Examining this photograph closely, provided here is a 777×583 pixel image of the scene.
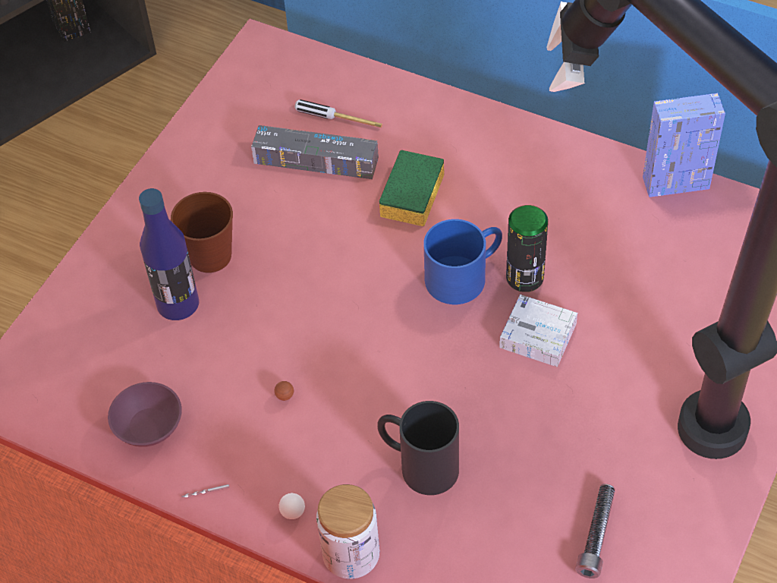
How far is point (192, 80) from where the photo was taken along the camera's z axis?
338.9 centimetres

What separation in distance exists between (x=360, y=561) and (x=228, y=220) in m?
0.554

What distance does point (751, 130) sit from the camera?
228.0cm

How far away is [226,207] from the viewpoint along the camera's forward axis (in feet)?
6.879

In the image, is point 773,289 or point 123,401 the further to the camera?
point 123,401

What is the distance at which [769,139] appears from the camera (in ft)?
4.780

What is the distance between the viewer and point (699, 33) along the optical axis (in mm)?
1572

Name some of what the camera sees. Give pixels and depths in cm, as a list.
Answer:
- screwdriver (328, 112): 228.5 cm
- box (315, 152): 220.7 cm

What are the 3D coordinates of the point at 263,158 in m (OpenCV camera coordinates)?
(-0.186, -0.198, 2.234)

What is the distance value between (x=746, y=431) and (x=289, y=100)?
34.49 inches

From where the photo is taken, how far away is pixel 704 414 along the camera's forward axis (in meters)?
1.887

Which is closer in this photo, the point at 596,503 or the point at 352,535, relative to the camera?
the point at 352,535

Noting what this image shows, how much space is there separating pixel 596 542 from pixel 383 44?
103.2 centimetres

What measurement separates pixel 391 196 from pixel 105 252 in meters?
0.419

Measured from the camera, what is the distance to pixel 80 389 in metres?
2.023

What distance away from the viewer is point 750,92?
1.493 metres

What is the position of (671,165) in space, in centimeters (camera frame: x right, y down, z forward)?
(40.1, -17.9, 213.0)

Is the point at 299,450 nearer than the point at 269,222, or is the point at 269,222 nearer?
the point at 299,450
